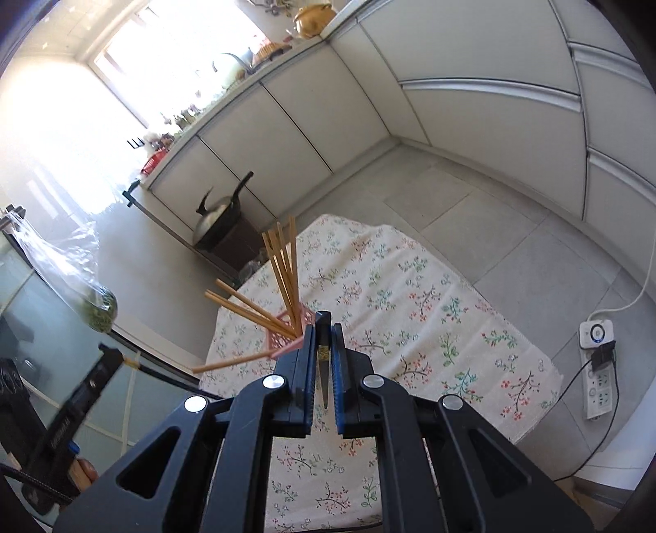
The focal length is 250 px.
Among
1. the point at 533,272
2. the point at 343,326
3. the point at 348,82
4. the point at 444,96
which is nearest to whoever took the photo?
the point at 343,326

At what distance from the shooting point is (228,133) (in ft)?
3.453

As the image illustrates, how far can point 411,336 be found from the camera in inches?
13.45

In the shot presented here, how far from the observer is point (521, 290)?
49.1cm

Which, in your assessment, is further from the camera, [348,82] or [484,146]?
[348,82]

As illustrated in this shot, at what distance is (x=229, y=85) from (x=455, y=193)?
144.7cm

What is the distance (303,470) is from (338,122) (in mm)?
1382

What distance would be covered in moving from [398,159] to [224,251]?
1.001 meters

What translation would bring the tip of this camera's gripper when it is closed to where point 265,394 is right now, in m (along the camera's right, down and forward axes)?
(-0.019, 0.000, -0.061)

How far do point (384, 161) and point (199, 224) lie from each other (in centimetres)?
101.8

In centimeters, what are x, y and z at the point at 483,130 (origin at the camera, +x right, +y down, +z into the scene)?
(47.8, -42.0, 55.9)

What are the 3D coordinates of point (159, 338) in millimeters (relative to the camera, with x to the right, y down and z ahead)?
(-463, 191, 585)

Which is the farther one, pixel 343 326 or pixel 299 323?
pixel 343 326

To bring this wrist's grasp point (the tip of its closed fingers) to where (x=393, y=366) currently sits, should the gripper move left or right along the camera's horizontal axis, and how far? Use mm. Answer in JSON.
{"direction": "right", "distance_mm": 96}

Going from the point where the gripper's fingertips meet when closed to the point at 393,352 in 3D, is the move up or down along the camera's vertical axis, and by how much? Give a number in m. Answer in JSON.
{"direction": "down", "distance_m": 0.082}

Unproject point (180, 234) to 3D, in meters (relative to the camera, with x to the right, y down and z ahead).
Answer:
(-0.756, -0.194, 1.169)

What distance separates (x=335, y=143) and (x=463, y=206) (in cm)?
76.8

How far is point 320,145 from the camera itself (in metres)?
1.213

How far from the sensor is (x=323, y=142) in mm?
1205

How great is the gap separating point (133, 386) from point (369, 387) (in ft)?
2.068

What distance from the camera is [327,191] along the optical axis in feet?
4.552

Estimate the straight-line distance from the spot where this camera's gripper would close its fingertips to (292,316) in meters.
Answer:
0.236

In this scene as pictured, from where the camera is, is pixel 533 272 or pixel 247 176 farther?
pixel 247 176

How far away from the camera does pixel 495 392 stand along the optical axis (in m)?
0.222

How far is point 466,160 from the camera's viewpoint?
81.3cm

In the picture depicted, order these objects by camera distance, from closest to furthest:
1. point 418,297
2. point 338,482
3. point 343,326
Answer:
point 338,482 → point 418,297 → point 343,326

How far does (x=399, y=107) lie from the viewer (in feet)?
2.989
